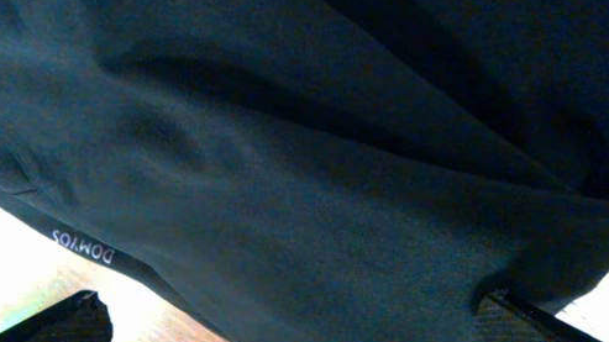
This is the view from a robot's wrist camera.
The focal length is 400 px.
The distance between the lens and pixel (507, 80) is 0.098m.
The estimated distance from pixel (93, 177) to pixel (321, 274) is 0.090m.
The z-distance from the camera to pixel (591, 122) is 0.098m.
The depth of pixel (93, 177) is 0.143m.
